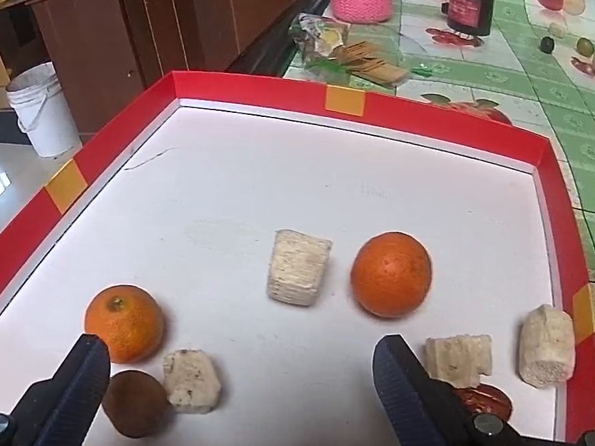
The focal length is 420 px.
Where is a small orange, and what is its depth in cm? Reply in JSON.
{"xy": [125, 322], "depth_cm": 14.1}
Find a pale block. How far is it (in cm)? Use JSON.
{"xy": [298, 267], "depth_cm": 15.1}
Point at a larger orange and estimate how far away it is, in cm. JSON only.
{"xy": [392, 275], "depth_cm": 14.2}
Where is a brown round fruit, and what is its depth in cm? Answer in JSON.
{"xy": [135, 403], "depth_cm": 12.4}
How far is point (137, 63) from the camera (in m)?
1.37
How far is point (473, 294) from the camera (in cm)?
16.2
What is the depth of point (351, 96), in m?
0.24
